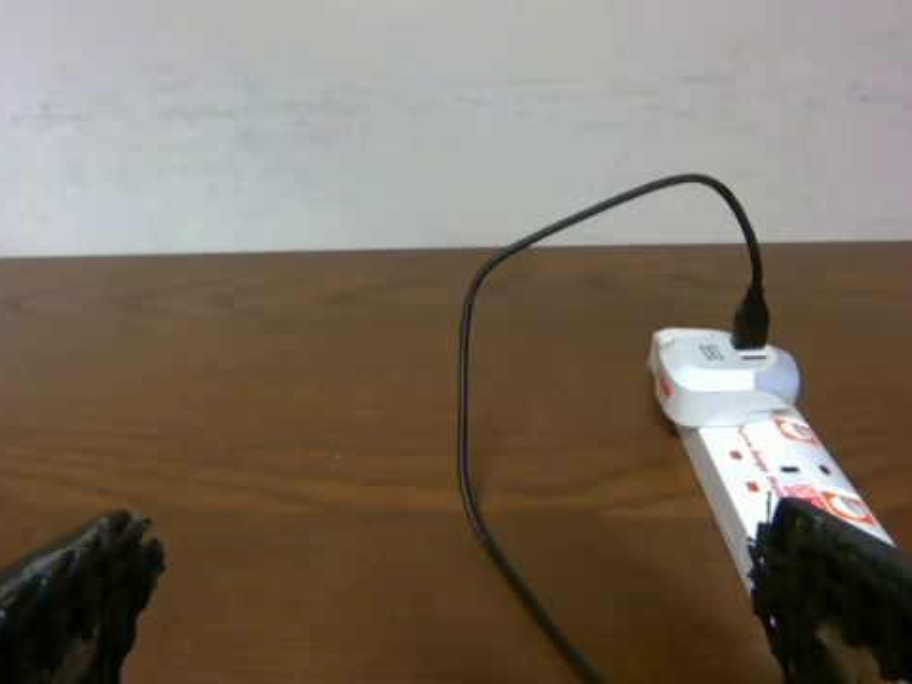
Query: Which of the white adapter seen at (715, 371) or the charger seen at (462, 380) could be slid left, as the camera sees it, without getting any closer to the other?
Result: The charger
Query: If x-coordinates increased from the right edge toward the left edge, would the white adapter seen at (715, 371) have a higher x-coordinate than the charger seen at (462, 380)?
Result: No
